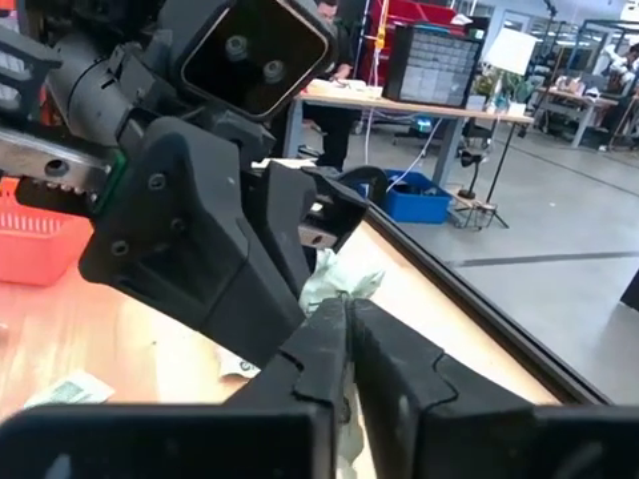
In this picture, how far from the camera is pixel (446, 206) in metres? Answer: About 2.84m from the camera.
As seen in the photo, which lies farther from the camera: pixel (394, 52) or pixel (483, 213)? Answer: It's pixel (483, 213).
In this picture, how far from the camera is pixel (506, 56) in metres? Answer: Estimated at 2.44m.
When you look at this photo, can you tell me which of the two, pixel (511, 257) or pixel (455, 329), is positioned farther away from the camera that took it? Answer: Pixel (511, 257), I'd say.
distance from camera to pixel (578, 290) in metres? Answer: Around 2.36m.
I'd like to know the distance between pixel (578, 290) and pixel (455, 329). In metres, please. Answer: Just about 2.33m.
